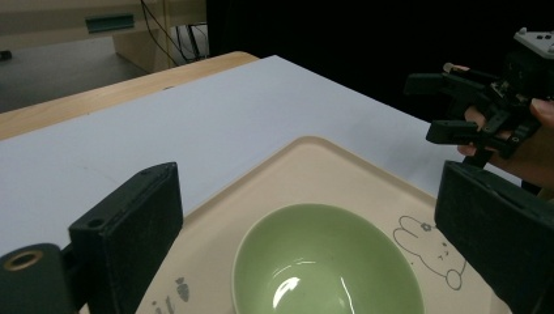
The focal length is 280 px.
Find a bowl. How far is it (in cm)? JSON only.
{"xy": [327, 268], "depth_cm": 24.3}
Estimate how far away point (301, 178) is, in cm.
33.9
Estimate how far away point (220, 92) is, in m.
0.47
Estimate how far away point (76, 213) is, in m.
0.26
